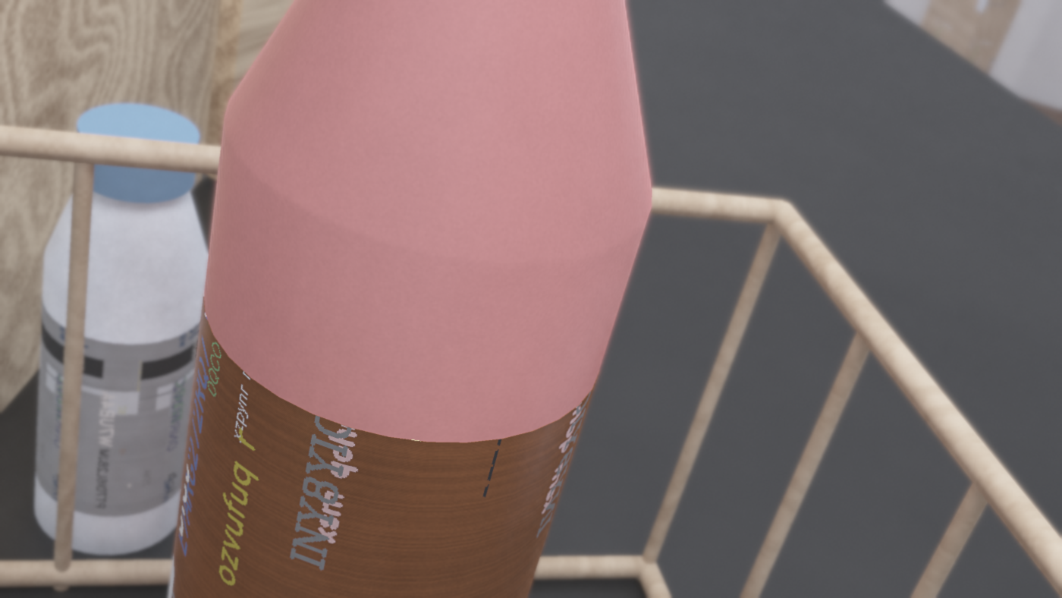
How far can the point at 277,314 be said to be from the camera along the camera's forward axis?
205 millimetres

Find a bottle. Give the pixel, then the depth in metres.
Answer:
[125,343], 0.334 metres

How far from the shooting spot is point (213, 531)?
9.30 inches

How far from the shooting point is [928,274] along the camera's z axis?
2.179 ft

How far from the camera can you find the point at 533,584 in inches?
15.88

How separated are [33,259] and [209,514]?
0.204m

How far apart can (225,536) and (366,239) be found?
0.074m

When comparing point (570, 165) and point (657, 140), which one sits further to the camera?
point (657, 140)

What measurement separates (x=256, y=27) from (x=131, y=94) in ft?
0.326

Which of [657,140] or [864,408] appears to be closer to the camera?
[864,408]

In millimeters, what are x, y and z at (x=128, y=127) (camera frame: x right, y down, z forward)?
(-103, -44, 324)

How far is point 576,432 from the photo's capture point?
23.8 cm

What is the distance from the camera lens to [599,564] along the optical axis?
40.7 cm

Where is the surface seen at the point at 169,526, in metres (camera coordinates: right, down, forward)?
(-0.109, 0.069, 0.384)

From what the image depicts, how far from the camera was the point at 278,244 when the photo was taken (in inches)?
7.86

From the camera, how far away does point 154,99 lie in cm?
47.9

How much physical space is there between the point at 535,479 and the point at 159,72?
1.009 ft

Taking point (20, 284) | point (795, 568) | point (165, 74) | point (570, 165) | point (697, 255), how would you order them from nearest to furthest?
1. point (570, 165)
2. point (20, 284)
3. point (795, 568)
4. point (165, 74)
5. point (697, 255)
